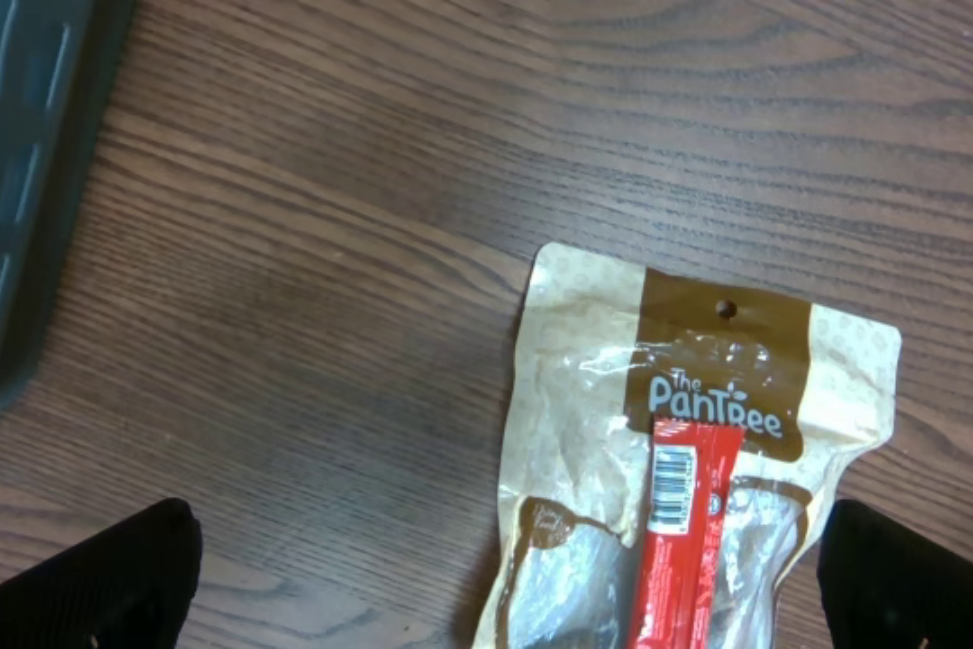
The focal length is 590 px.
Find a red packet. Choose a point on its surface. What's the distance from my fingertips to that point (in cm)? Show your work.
Where the fingertips would meet: pixel (494, 533), depth ≈ 9.5 cm
Red packet: pixel (692, 447), depth ≈ 21.3 cm
Forward = object depth - fingertip depth = 21.3 - 9.5 = 11.8 cm
Right of the fingertips ≈ 7.1 cm
Down from the fingertips ≈ 1.1 cm
Total distance = √(forward² + right² + down²) = √(11.8² + 7.1² + 1.1²) = 13.8 cm
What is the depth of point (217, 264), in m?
0.230
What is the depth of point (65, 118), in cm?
19.0
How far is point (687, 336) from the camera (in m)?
0.225
